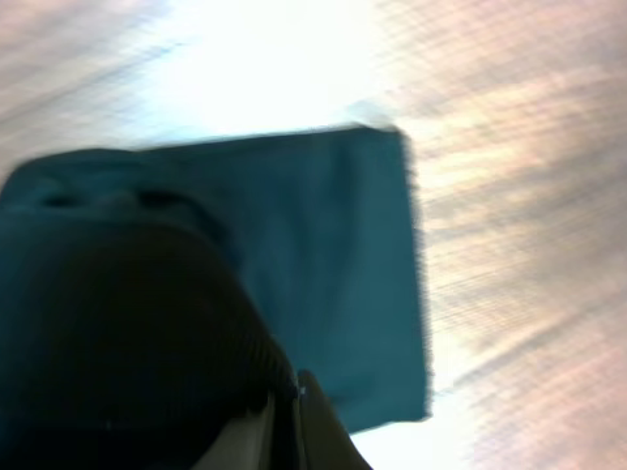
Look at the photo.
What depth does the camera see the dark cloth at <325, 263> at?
around 26.5cm
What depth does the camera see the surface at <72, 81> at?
around 23.0cm
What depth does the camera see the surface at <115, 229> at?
around 21.7cm
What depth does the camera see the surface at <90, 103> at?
around 23.3cm
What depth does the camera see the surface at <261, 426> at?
around 6.6cm
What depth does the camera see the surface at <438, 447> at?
around 30.7cm
